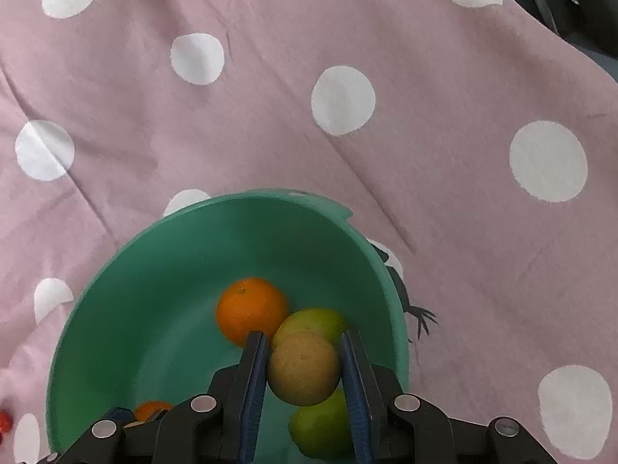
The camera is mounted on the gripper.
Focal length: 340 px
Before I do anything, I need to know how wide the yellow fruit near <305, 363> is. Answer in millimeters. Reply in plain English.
A grasp on the yellow fruit near <305, 363> requires a jaw opening of about 25 millimeters.
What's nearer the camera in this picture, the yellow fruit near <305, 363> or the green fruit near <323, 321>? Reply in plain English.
Of the yellow fruit near <305, 363> and the green fruit near <323, 321>, nearest the camera position is the yellow fruit.
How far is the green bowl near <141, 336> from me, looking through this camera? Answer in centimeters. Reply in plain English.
The green bowl near <141, 336> lies at roughly 22 centimeters from the camera.
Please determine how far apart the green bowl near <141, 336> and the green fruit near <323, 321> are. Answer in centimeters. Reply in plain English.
Measured in 3D, the distance from the green bowl near <141, 336> to the green fruit near <323, 321> is 14 centimeters.
